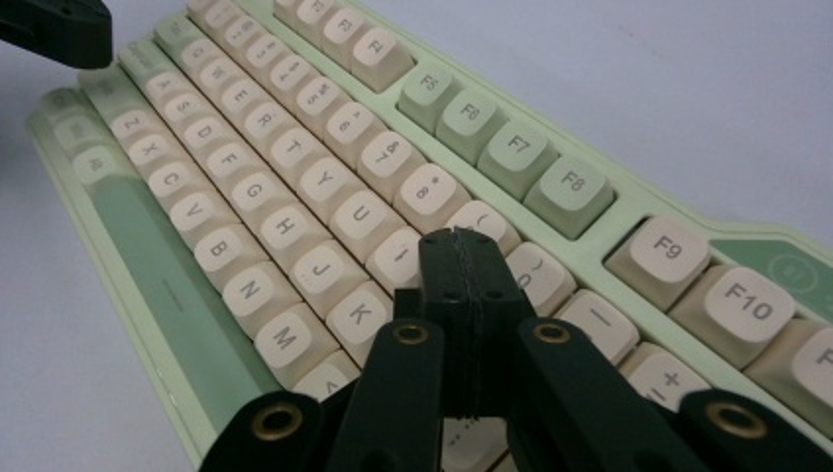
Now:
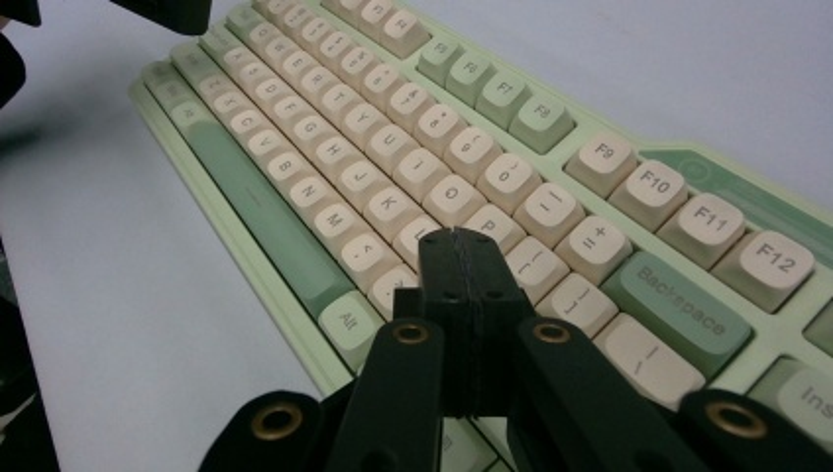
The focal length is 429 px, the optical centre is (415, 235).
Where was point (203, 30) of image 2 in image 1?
[106, 61]
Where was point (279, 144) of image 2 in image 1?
[213, 215]
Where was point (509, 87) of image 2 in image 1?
[525, 144]
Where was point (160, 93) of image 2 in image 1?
[60, 133]
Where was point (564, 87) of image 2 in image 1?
[584, 124]
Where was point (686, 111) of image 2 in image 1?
[741, 159]
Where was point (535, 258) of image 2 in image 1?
hidden
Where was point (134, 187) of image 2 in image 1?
[34, 255]
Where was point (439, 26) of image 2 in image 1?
[424, 47]
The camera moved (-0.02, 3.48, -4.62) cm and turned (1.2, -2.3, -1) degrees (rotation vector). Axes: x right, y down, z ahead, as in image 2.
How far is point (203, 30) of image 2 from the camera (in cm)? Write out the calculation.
Match in image 1: (106, 61)
Lens distortion: small
Corrected for the turn = (106, 61) rotated by (-1.2, 2.3, 1) degrees = (137, 71)
Parallax in x = 137 - 203 = -66 px
Pixels from centre = 137 - 415 = -278 px
Depth = (focal length · move right - pixels from centre · move ahead) / parallax = (429 · (-0.02) - (-278) · (-4.62)) / (-66) = (-8.58 - 1284.36) / (-66) = -1292.94 / (-66) = 19.6 cm
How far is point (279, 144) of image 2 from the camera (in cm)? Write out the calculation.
Match in image 1: (213, 215)
Lens distortion: small
Corrected for the turn = (213, 215) rotated by (-1.2, 2.3, 1) degrees = (234, 221)
Parallax in y = 221 - 144 = 77 px
Pixels from centre = 221 - 235 = -14 px
Depth = (focal length · move down - pixels from centre · move ahead) / parallax = (429 · 3.48 - (-14) · (-4.62)) / 77 = (1492.92 - 64.68) / 77 = 1428.24 / 77 = 18.5 cm
